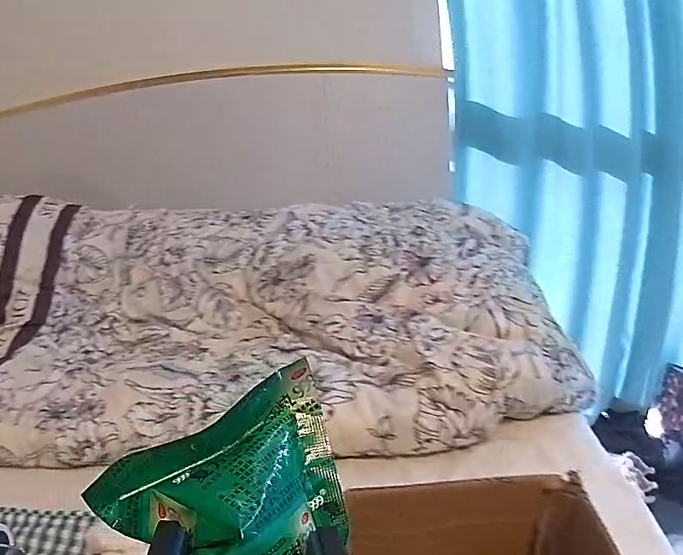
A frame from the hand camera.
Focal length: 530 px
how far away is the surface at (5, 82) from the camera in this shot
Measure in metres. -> Roughly 1.25 m.
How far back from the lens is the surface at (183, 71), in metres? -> Roughly 1.29 m.
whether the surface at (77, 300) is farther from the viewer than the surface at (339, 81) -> No.
